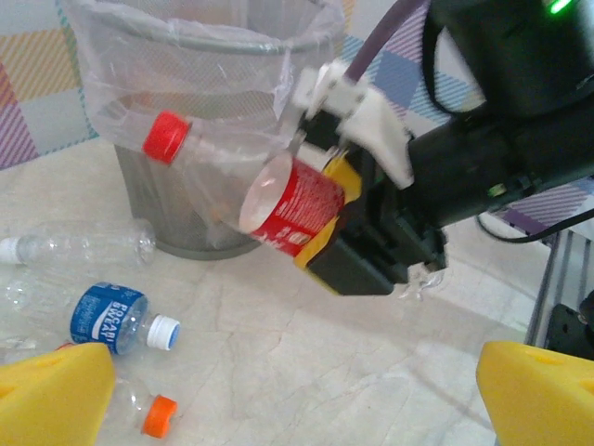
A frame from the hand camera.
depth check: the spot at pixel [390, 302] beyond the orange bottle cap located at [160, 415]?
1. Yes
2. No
1
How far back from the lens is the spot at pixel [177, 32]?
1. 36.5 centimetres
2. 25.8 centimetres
2
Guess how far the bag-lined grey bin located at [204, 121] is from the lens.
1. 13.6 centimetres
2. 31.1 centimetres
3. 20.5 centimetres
2
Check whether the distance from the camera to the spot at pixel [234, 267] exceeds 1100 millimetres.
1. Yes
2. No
2
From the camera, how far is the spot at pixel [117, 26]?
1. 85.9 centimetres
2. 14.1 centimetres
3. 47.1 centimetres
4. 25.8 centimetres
4
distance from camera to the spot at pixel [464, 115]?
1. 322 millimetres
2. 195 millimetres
2
